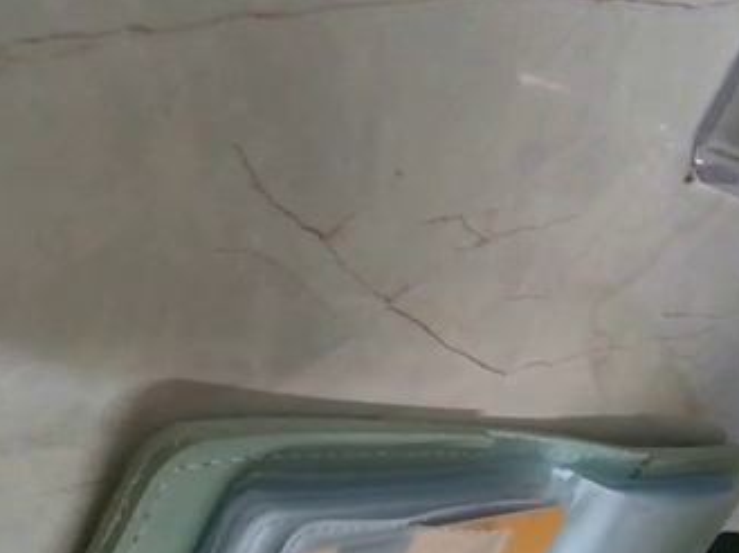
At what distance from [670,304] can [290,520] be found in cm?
7.9

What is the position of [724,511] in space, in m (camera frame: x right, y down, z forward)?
(0.076, 0.051, 0.195)

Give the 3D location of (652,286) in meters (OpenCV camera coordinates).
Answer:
(0.043, 0.002, 0.140)

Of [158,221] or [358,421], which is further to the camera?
[358,421]

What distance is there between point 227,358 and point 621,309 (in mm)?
71

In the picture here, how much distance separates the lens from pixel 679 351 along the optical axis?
15.8cm

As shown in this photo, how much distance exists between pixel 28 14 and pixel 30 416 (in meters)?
0.04

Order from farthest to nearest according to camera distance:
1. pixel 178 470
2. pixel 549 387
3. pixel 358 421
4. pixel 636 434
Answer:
1. pixel 636 434
2. pixel 549 387
3. pixel 358 421
4. pixel 178 470

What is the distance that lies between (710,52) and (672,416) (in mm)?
77

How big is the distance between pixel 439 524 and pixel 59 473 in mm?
54

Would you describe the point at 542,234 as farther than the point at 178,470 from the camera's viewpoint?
Yes

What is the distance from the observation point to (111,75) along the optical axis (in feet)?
0.22

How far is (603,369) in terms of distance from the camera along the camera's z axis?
0.14m

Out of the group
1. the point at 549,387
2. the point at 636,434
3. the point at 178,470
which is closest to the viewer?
the point at 178,470

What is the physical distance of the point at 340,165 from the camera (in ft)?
0.28

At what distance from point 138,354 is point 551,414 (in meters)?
0.08

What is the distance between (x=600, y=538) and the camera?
0.537ft

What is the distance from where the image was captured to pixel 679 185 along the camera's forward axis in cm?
13.0

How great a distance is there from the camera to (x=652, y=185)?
12.5cm

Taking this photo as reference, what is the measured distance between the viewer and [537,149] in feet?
0.34

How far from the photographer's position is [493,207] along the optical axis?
105mm

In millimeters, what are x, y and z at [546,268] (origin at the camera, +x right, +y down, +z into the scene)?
(23, -1, 118)

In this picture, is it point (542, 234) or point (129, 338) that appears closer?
point (129, 338)
